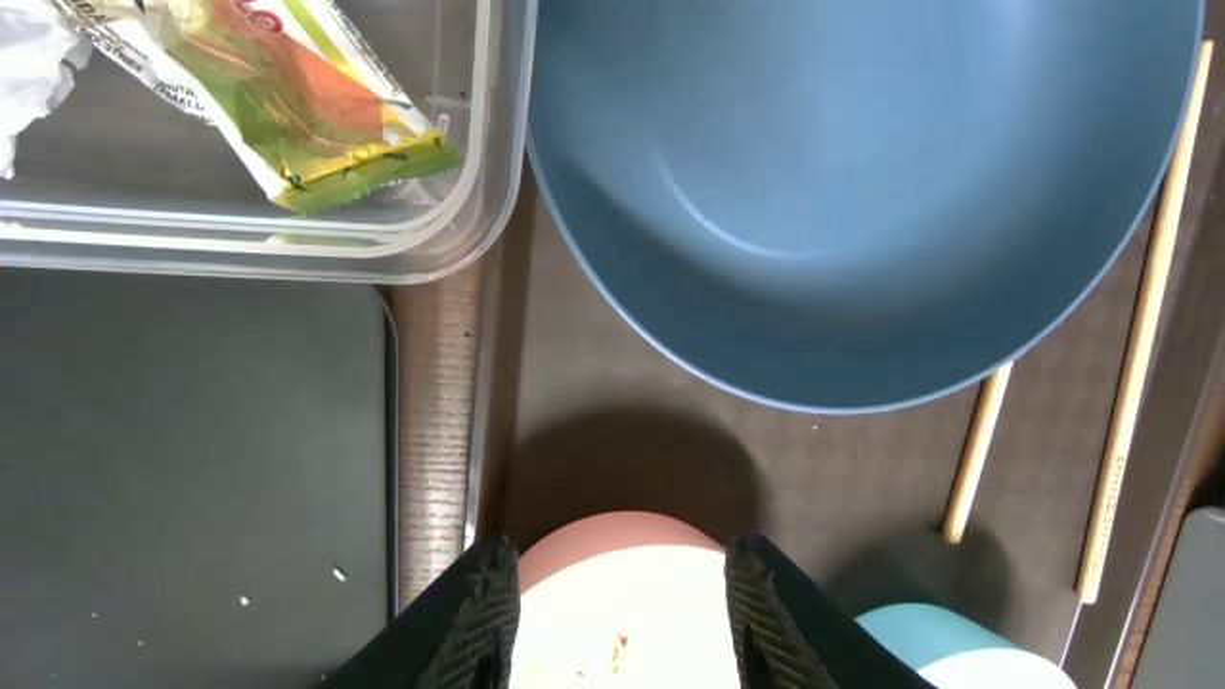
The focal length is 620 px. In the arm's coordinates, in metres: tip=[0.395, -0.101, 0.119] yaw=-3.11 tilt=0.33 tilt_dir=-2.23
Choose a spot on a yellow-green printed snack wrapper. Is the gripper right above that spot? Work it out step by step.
Yellow-green printed snack wrapper: pixel (265, 66)
Where the gripper would land: (535, 372)
Error right in the image: about -0.069 m
Error up in the image: about 0.088 m
Image right, in the arm's axes = (cos(yaw), sin(yaw)) = (cos(-3.11), sin(-3.11)) = (-1.000, -0.032)
Image up, in the arm's axes = (-sin(yaw), cos(yaw)) = (0.032, -1.000)
Move = error right * image right + error up * image up = -0.069 * (-1.000, -0.032) + 0.088 * (0.032, -1.000) = (0.072, -0.086) m
New position = tip + move = (0.395, -0.101) + (0.072, -0.086) = (0.467, -0.187) m
Length of the move = sqrt(0.072^2 + (-0.086)^2) = 0.112 m
Lined up (within 0.02 m)? 0.112 >= 0.02, so no
